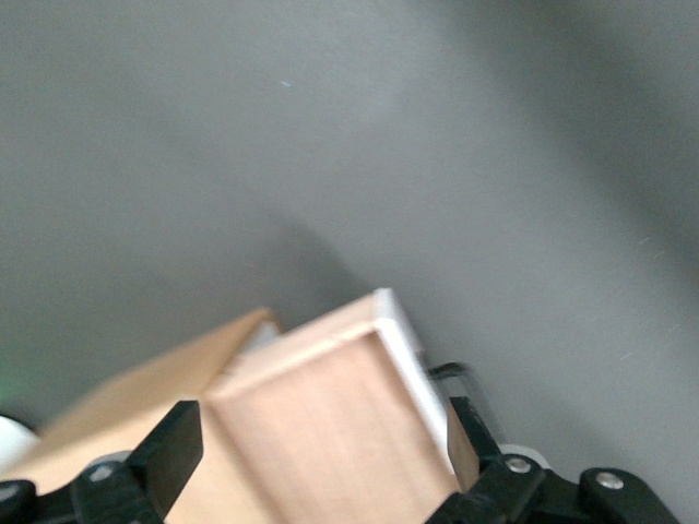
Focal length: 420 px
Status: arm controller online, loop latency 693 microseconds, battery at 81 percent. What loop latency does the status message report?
693 microseconds
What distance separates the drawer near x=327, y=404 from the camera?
40 cm
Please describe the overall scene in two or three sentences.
The photo looks past two black gripper jaws toward a light-coloured wooden object that is out of focus. A plain grey surface fills most of the view, with soft shadows falling across it. Part of a white object is also visible at the left edge.
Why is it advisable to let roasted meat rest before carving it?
Resting helps the meat retain its juices when it is carved.
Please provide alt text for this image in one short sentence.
A blurry pale wooden object sits on a grey surface between the black jaws of a gripper.
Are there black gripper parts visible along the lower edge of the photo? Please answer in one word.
Yes
